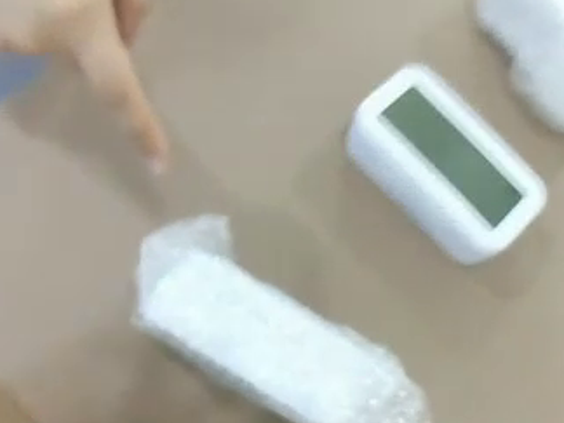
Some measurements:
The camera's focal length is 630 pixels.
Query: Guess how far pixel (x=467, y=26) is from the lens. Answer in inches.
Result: 20.0 in
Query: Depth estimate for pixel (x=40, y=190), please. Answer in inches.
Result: 16.8 in
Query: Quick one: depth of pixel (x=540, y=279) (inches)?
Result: 17.5 in
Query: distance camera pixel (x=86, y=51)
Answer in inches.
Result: 10.7 in
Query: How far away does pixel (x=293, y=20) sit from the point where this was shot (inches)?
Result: 19.3 in
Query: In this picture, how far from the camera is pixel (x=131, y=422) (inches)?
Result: 15.2 in
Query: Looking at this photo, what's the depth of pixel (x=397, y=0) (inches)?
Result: 20.0 in
